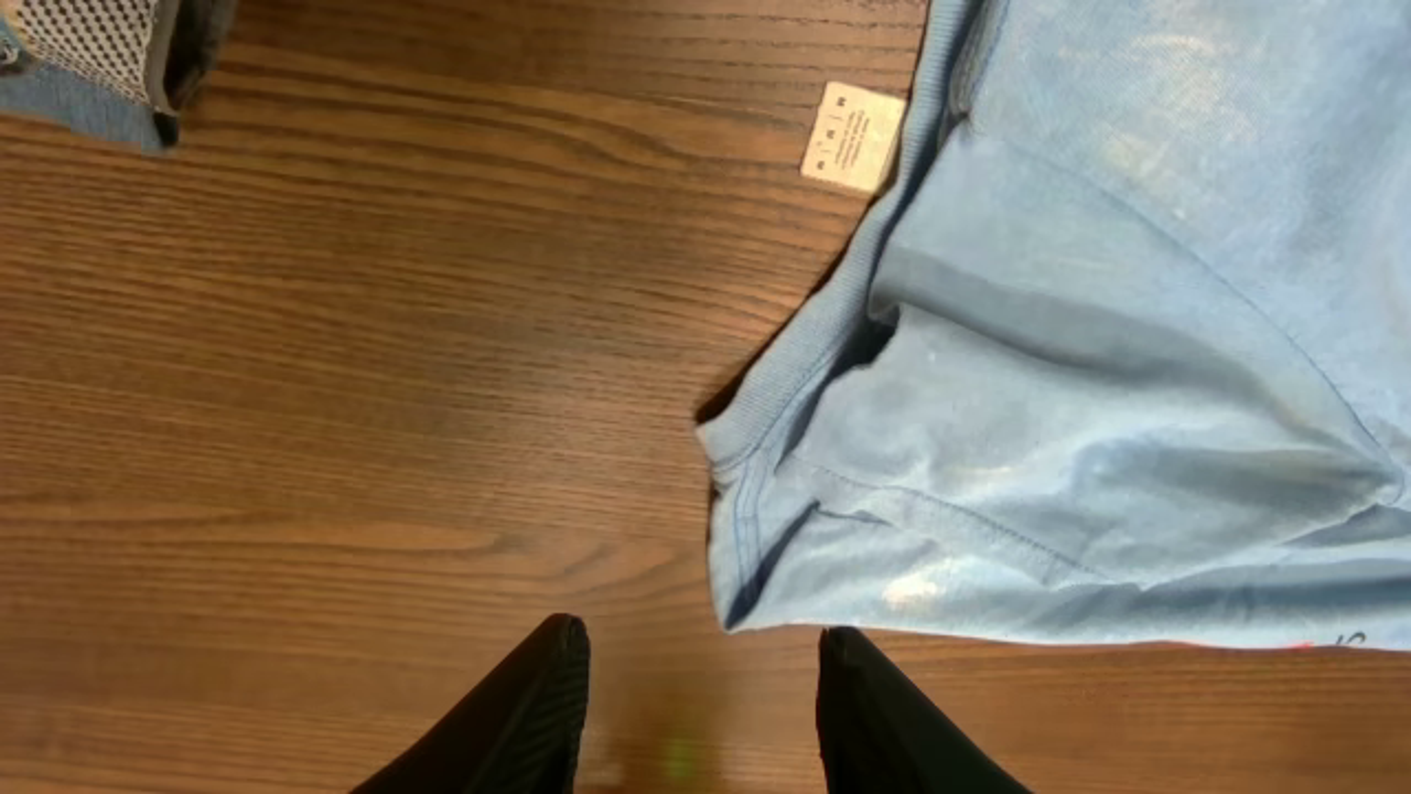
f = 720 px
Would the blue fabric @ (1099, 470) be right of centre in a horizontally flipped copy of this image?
No.
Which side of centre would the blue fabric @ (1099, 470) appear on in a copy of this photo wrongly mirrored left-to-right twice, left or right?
Right.
